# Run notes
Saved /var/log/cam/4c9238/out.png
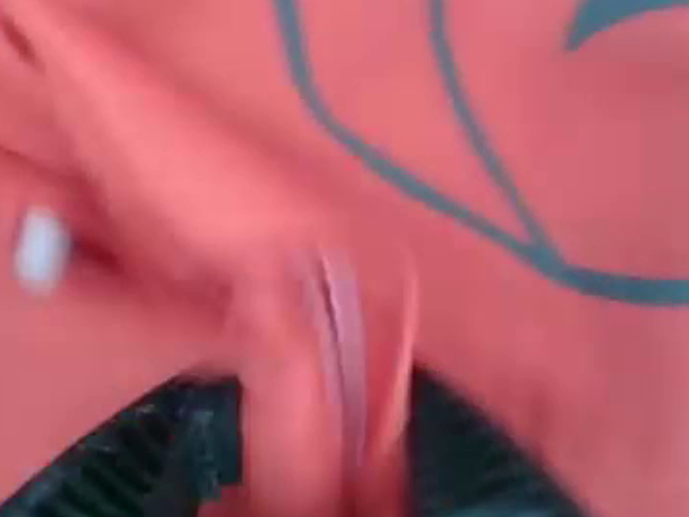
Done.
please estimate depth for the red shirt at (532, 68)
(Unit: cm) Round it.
around 12 centimetres

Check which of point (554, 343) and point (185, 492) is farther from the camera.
point (554, 343)

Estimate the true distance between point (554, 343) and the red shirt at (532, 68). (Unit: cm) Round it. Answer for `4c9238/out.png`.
around 4 centimetres

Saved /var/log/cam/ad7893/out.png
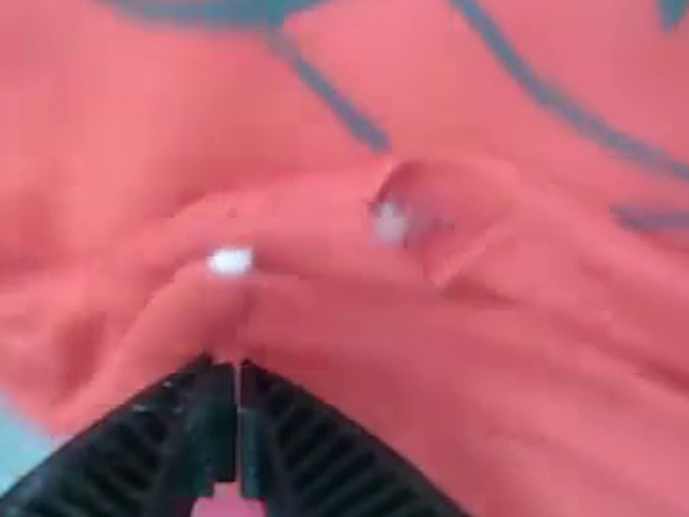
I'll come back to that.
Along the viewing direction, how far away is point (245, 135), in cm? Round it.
around 13 centimetres

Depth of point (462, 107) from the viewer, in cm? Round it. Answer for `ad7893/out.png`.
around 12 centimetres

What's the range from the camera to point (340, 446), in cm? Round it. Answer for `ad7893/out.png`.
around 11 centimetres

